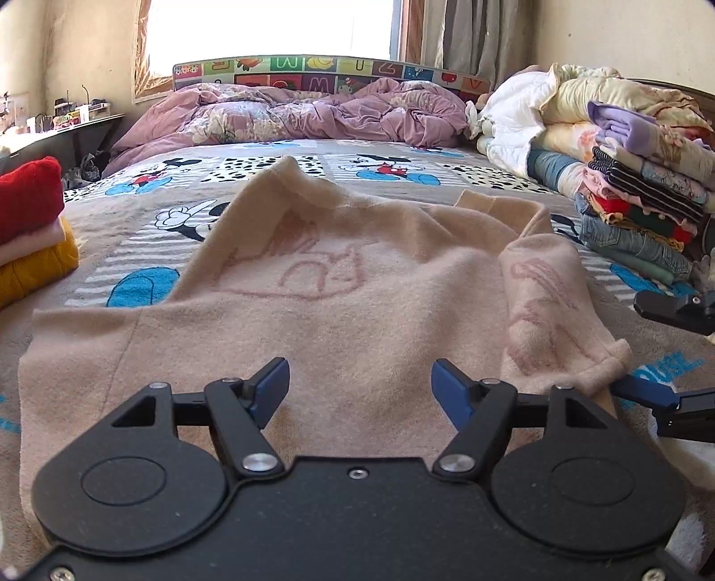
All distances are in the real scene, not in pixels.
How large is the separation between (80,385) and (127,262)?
0.19 meters

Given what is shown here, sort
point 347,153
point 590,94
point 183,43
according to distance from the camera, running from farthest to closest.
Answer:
point 183,43, point 347,153, point 590,94

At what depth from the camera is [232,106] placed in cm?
119.3

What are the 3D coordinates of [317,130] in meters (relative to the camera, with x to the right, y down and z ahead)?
(-0.170, -0.631, 1.239)

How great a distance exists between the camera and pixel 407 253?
0.34 meters

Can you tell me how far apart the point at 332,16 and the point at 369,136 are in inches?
30.58

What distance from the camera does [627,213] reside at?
1.288 feet

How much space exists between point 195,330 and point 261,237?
147 millimetres

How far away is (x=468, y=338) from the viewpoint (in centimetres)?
23.0

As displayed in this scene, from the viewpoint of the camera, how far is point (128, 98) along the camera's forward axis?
126.6 centimetres

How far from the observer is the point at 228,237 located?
0.965 feet

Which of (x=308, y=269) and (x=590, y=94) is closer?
(x=308, y=269)

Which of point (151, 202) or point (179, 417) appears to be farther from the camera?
point (151, 202)

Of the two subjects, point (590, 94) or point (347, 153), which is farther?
point (347, 153)

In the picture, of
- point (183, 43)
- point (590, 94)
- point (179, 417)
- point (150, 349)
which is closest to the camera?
point (179, 417)

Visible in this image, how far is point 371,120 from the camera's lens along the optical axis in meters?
1.32

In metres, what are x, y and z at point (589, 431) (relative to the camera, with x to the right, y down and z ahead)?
(0.054, 0.034, 0.060)

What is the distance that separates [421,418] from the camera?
0.558 feet

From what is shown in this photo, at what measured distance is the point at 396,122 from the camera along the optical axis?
4.309 ft

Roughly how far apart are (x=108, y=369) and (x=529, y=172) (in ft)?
3.49

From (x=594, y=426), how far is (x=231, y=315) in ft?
0.72

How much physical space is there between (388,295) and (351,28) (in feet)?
5.62

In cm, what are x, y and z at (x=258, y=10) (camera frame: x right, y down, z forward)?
(-51.6, -140.1, 120.4)
